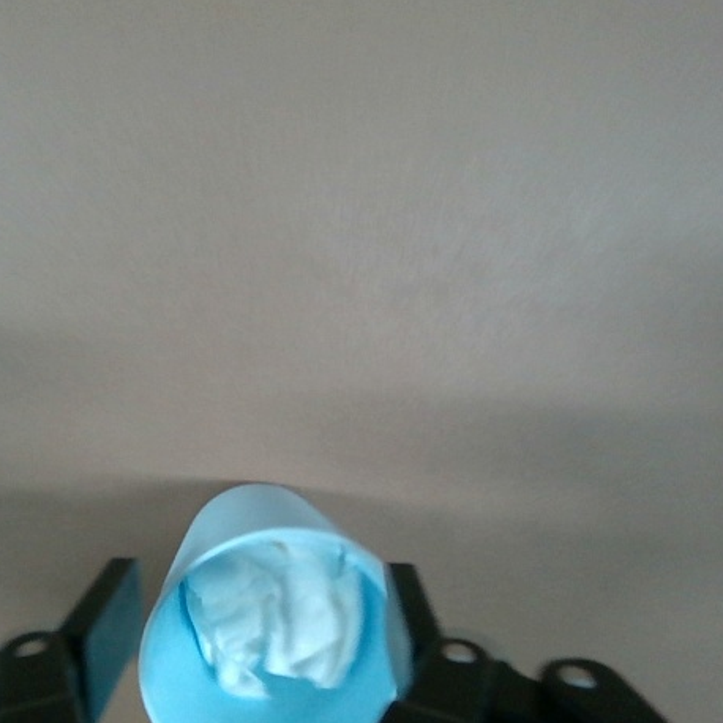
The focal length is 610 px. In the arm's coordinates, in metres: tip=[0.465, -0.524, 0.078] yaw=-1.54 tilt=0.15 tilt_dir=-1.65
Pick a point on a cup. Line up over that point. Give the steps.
Cup: at (198, 719)
Where the gripper would land: (255, 574)
Error right in the image ~ -0.019 m
Error up in the image ~ -0.033 m
Image right, in the arm's axes = (cos(yaw), sin(yaw)) = (cos(-1.54), sin(-1.54)) = (0.031, -1.000)
Image up, in the arm's axes = (-sin(yaw), cos(yaw)) = (1.000, 0.031)
Move = error right * image right + error up * image up = -0.019 * (0.031, -1.000) + (-0.033) * (1.000, 0.031) = (-0.034, 0.018) m
New position = tip + move = (0.465, -0.524) + (-0.034, 0.018) = (0.431, -0.506) m
Length of the move = sqrt((-0.034)**2 + 0.018**2) = 0.038 m
Lined up before the move (within 0.02 m)? 0.038 >= 0.02, so no
